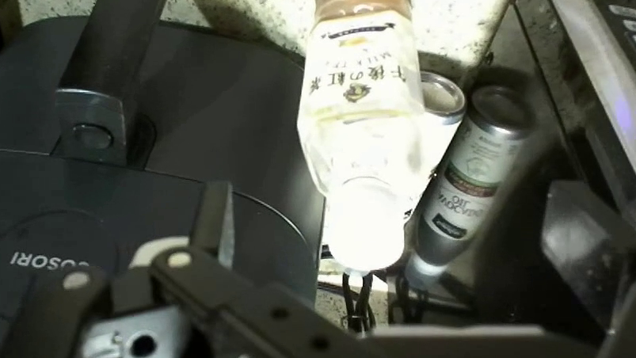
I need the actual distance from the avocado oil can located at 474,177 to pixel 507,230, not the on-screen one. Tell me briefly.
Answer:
Close to 4.8 cm.
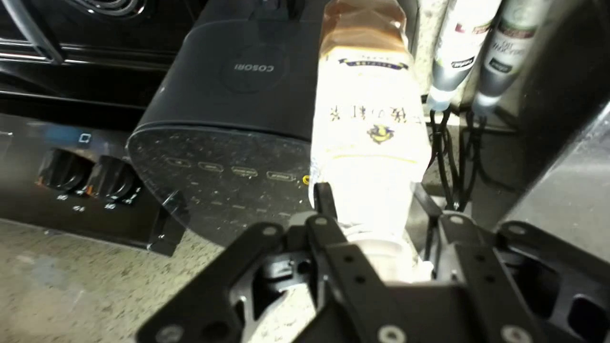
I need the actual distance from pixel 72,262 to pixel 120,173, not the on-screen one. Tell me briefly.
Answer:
Close to 21.4 cm.
